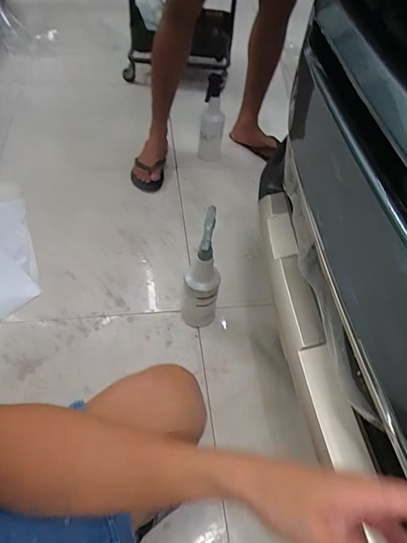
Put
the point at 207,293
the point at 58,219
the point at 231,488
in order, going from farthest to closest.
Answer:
1. the point at 58,219
2. the point at 207,293
3. the point at 231,488

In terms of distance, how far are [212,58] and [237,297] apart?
4.178ft

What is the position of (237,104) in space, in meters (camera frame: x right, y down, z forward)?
(0.121, -0.590, 1.435)

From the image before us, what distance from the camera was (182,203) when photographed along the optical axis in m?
1.43

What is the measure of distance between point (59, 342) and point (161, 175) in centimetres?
65.9

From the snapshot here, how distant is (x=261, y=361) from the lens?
1.01m

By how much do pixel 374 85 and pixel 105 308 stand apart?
0.81m

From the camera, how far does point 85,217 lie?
1377mm

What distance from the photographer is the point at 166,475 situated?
0.30 metres

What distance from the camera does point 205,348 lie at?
1.02 meters

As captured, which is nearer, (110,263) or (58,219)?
(110,263)

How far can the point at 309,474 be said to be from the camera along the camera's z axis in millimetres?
283

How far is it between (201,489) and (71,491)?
0.10 m

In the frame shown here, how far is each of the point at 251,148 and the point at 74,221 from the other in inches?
30.54

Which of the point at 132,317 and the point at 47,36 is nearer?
the point at 132,317

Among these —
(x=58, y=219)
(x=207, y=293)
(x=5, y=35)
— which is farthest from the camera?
(x=5, y=35)

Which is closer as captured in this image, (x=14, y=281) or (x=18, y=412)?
(x=18, y=412)

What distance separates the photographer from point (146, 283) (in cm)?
111.4

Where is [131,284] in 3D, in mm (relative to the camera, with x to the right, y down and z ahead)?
(-199, 36, 1119)

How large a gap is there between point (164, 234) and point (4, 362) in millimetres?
566

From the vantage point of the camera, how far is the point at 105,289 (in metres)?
1.10

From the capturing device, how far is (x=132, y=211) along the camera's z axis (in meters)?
1.33

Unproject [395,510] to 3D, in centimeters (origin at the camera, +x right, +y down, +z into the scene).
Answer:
(12.5, 15.6, 26.5)
